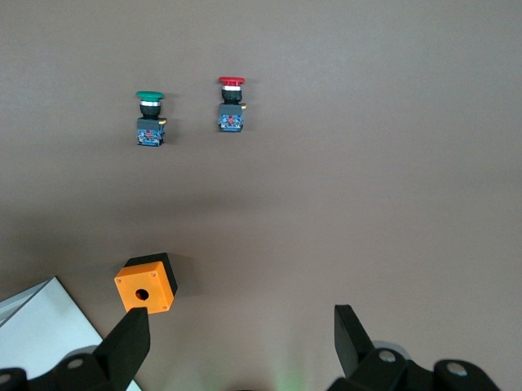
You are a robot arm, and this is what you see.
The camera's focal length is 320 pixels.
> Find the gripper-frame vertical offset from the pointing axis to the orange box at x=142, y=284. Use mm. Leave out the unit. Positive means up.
-124
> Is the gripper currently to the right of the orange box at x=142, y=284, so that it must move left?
yep
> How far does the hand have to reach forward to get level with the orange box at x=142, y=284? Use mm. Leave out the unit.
338
